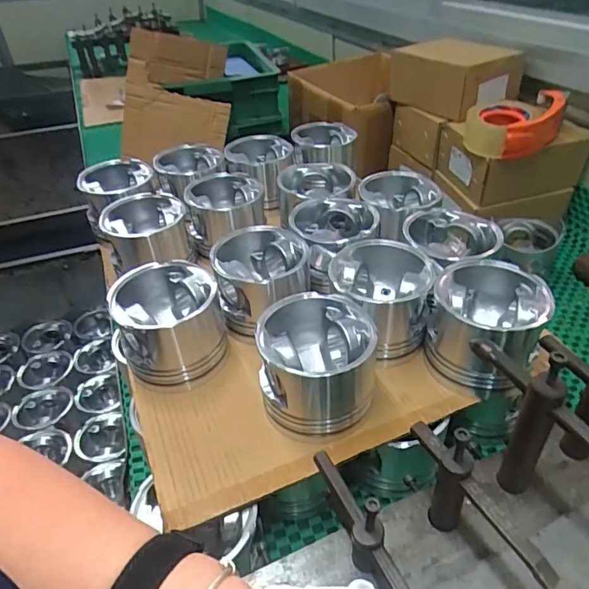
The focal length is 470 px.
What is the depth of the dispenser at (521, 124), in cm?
76.0
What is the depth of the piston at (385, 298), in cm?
53.5
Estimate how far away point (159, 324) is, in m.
0.475
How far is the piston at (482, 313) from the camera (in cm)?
49.6
